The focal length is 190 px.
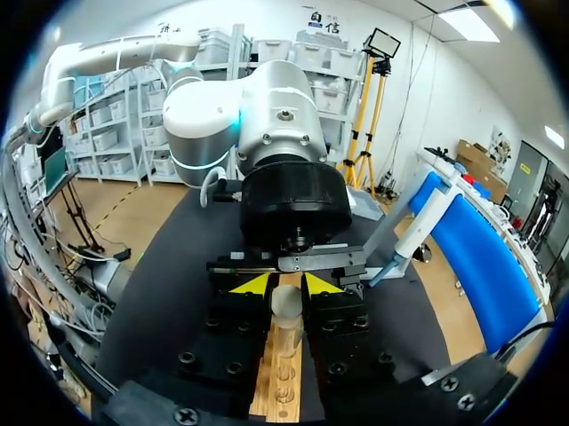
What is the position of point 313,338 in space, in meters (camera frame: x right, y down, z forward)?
(0.011, 0.056, 0.065)

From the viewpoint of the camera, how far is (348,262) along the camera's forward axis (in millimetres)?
143

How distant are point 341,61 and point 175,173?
7.230 ft

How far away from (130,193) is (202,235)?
233.3cm

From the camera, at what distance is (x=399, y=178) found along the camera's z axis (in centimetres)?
241.9

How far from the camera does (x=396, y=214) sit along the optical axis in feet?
0.899

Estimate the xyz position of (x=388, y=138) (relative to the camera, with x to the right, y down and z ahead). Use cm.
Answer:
(131.6, -89.9, 209.1)

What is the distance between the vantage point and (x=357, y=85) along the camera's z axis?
150.8 centimetres

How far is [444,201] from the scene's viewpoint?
168mm

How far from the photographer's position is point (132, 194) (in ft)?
5.864

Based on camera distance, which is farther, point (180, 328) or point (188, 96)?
point (180, 328)

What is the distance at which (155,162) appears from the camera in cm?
186.6

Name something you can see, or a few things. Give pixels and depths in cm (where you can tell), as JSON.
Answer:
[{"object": "stopper", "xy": [286, 303]}, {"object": "tube", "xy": [284, 343], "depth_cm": 18.4}, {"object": "pipette", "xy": [404, 249], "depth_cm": 21.1}]

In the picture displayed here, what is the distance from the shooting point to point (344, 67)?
1280mm

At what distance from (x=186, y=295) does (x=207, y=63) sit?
1.877 metres

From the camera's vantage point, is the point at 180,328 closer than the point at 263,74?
No

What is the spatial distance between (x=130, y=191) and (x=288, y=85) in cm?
268.7

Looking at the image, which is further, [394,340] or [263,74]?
[394,340]
